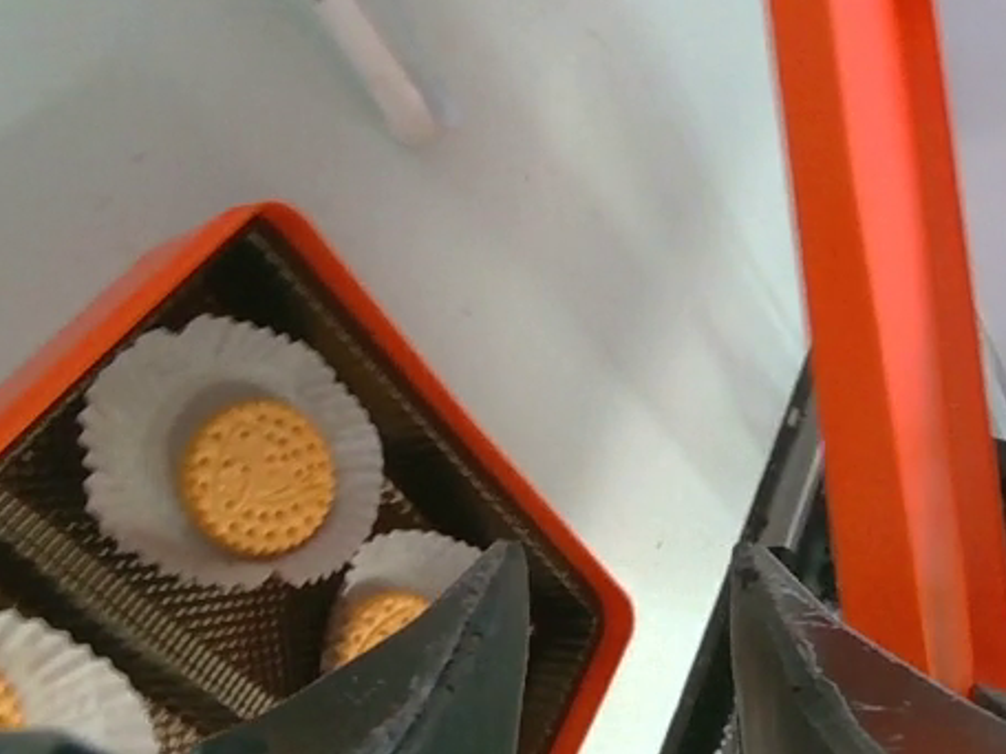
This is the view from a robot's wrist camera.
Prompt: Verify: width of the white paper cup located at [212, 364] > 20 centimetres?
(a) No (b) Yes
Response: a

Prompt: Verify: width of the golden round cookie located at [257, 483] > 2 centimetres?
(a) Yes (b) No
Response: a

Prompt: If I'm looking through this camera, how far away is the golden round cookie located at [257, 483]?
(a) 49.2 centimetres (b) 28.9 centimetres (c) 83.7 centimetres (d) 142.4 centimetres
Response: b

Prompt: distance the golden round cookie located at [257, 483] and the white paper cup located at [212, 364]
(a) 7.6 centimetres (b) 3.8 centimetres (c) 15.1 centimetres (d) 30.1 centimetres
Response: b

